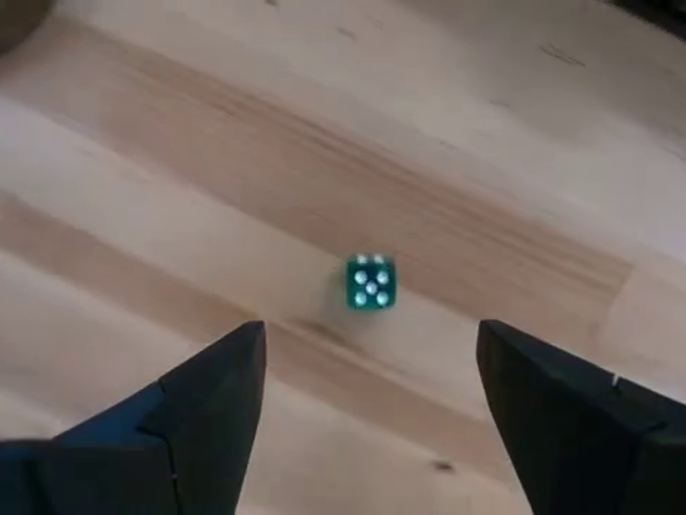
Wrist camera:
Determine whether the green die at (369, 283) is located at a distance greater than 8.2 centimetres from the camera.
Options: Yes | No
Yes
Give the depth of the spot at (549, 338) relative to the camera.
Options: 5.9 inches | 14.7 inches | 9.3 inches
5.9 inches
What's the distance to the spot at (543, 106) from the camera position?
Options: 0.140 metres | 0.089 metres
0.140 metres
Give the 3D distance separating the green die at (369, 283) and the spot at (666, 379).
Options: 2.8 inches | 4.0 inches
4.0 inches
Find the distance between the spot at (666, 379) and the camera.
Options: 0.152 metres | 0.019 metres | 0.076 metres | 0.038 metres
0.152 metres
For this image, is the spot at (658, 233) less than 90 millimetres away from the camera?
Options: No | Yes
No
